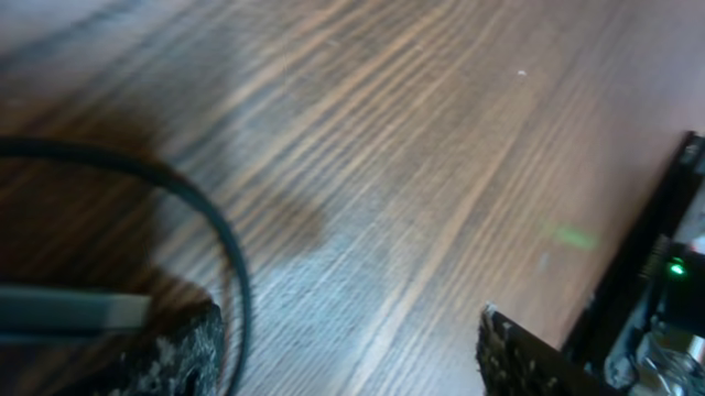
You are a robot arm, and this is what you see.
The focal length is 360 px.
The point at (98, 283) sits 3 in from the camera.
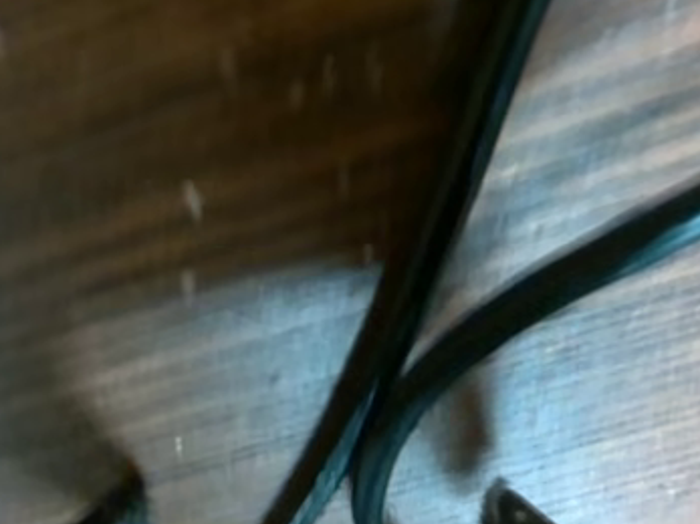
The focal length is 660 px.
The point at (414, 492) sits 4 in from the camera.
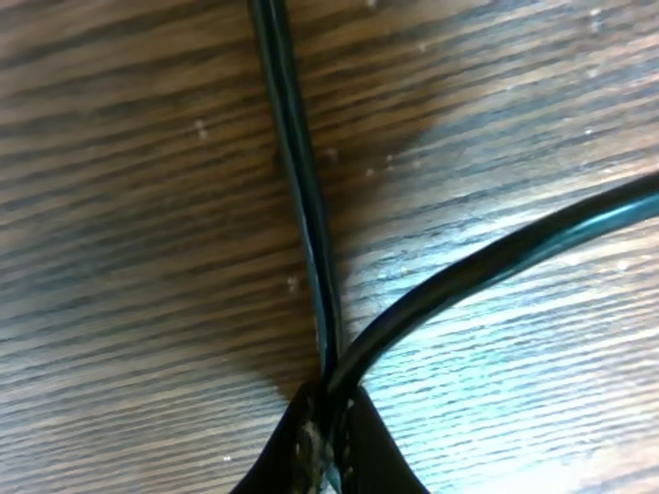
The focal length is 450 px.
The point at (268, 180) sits 3 in from the camera.
